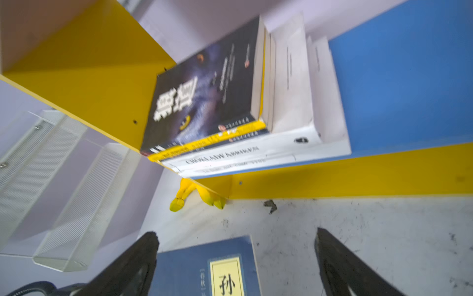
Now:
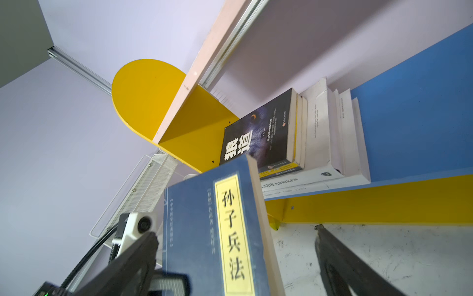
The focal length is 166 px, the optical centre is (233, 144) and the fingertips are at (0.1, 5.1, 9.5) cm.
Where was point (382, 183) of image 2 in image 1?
[362, 154]
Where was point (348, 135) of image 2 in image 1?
[325, 92]
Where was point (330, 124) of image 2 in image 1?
[310, 72]
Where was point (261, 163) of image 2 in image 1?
[208, 122]
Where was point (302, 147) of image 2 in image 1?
[270, 101]
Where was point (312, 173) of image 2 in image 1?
[281, 139]
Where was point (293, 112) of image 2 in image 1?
[260, 50]
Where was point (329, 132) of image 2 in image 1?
[309, 82]
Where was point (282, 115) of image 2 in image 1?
[244, 51]
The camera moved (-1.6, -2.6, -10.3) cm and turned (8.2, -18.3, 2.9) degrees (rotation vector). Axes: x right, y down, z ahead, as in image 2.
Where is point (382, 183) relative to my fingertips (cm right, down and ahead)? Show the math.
Same point in image 1: (362, 154)
Lens distortion: small
Without the rotation = (362, 154) rotated by (-8.2, 18.3, -2.9) degrees = (487, 177)
Parallax in x = 487 - 382 = 105 px
Pixels from centre = 487 - 233 = 254 px
Depth = (focal length · move right - pixels from centre · move ahead) / parallax = (166 · (-1.6) - 254 · (-10.3)) / 105 = (-265.6 - (-2616.2)) / 105 = 2350.6 / 105 = 22.4 cm
Right of the camera ≈ 20.1 cm
Down from the camera ≈ 4.9 cm
Offset = (right, down, depth) - fingertips = (20.1, 4.9, 22.4) - (0.1, 5.1, 9.5) = (20.0, -0.2, 12.9) cm
Would closing now pinch that exact spot? no
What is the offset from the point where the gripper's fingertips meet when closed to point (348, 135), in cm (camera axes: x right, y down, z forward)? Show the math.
Same point in image 1: (325, 92)
Lens distortion: small
Without the rotation = (325, 92) rotated by (-8.2, 18.3, -2.9) degrees = (403, 100)
Parallax in x = 403 - 348 = 55 px
Pixels from centre = 403 - 233 = 170 px
Depth = (focal length · move right - pixels from centre · move ahead) / parallax = (166 · (-1.6) - 170 · (-10.3)) / 55 = (-265.6 - (-1751)) / 55 = 1485.4 / 55 = 27.0 cm
Right of the camera = (x - centre x) · depth / focal length = (348 - 233) · 27.0 / 166 = 18.7 cm
Down from the camera = (y - centre y) · depth / focal length = (135 - 144) · 27.0 / 166 = -1.5 cm
Offset = (right, down, depth) - fingertips = (18.7, -1.5, 27.0) - (0.1, 5.1, 9.5) = (18.6, -6.6, 17.5) cm
Would closing now pinch that exact spot? no
